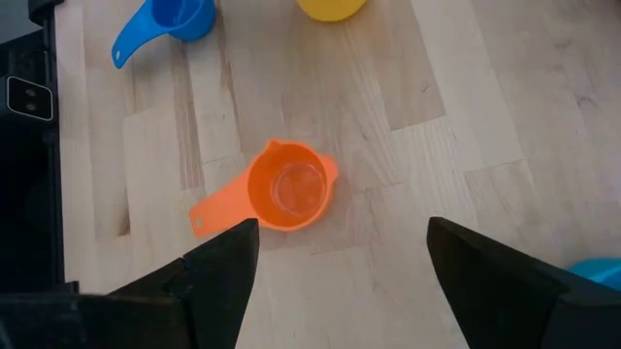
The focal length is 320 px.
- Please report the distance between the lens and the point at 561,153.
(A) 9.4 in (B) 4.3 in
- A
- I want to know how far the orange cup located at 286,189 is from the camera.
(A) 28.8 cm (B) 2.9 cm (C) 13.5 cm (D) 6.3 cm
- A
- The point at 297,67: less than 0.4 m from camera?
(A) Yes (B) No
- A
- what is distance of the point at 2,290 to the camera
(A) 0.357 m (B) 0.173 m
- A
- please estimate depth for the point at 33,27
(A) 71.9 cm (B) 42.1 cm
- B
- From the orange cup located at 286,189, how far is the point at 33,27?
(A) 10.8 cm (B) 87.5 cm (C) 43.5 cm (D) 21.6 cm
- C
